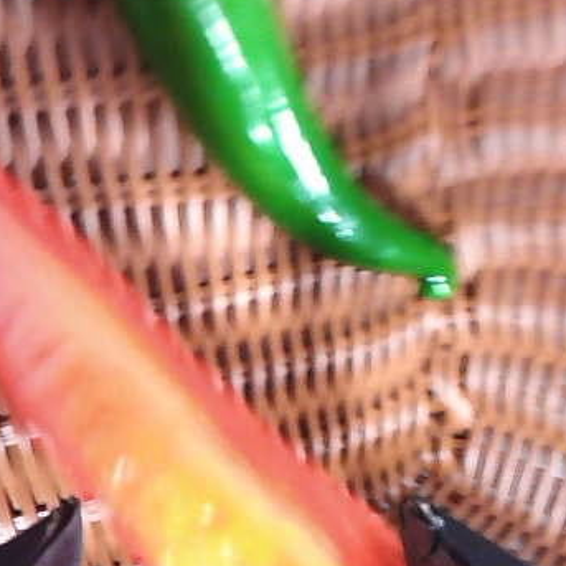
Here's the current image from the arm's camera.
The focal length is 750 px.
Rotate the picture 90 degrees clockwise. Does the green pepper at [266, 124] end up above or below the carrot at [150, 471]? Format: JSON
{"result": "below"}
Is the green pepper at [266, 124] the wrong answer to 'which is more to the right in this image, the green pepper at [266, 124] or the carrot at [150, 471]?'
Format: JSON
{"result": "no"}
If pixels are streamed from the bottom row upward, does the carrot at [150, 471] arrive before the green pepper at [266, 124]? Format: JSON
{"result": "yes"}
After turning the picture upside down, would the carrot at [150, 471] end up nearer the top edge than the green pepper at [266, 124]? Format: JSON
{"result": "yes"}
